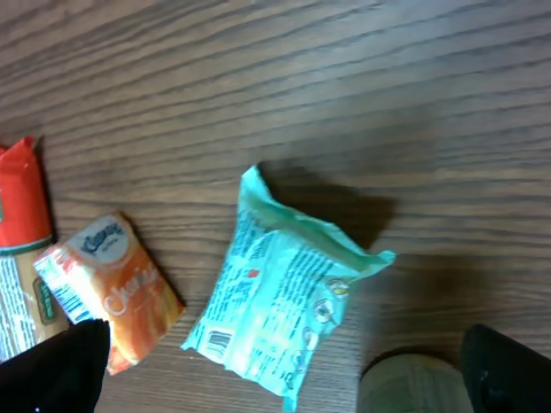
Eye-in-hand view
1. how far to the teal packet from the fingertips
9.5 cm
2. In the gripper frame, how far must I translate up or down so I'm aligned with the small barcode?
8.8 cm down
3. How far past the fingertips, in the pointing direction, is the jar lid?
5.6 cm
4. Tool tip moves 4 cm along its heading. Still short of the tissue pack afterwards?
yes
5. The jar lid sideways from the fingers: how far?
6.3 cm to the right
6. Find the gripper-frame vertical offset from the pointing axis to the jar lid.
8.3 cm down
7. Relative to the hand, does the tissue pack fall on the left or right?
left
